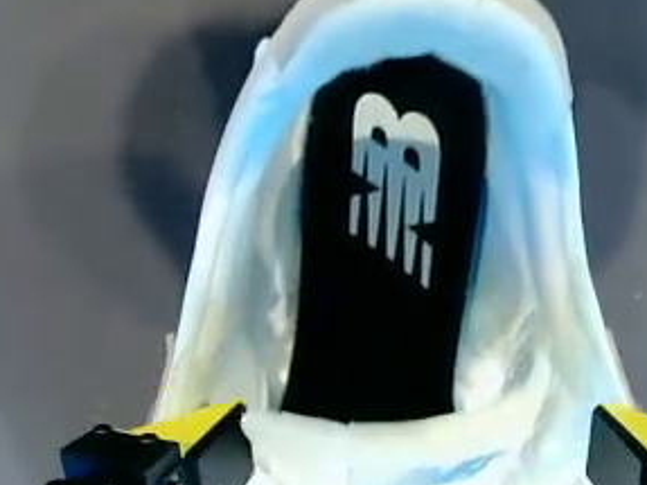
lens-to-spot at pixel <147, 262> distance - 18.7 cm
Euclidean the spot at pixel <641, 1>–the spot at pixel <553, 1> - 5.4 cm
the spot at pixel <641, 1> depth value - 17.1 cm
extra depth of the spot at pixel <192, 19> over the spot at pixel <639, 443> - 9.5 cm
